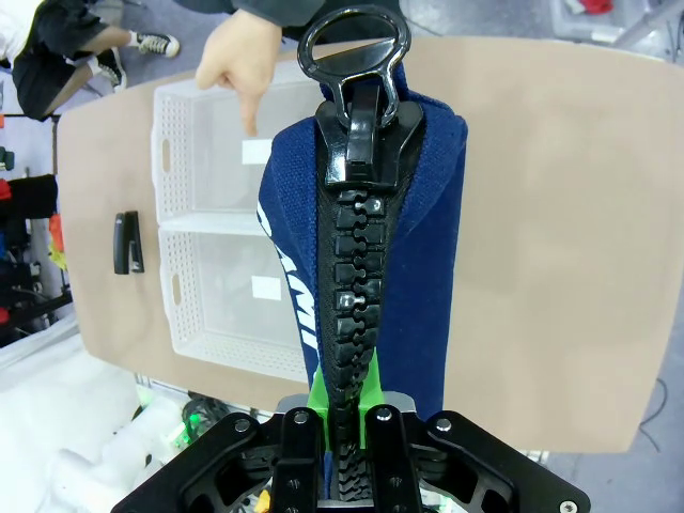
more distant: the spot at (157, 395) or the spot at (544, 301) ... the spot at (157, 395)
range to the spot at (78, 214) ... 71.0 centimetres
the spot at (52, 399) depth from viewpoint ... 141.3 centimetres
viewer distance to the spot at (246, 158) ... 55.3 centimetres
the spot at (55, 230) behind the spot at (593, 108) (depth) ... 126.3 centimetres
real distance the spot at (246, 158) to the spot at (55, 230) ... 177.9 centimetres
